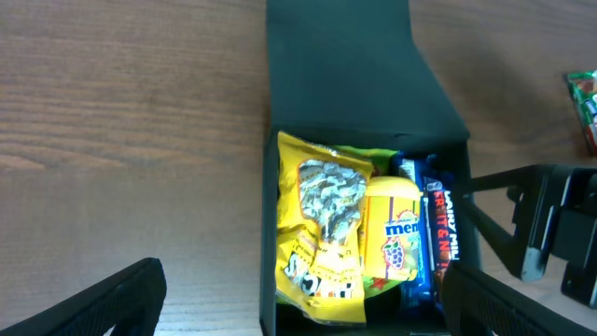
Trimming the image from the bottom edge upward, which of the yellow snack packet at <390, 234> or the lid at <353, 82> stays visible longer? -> The lid.
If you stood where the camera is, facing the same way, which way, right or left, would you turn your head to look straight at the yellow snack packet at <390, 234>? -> Right.
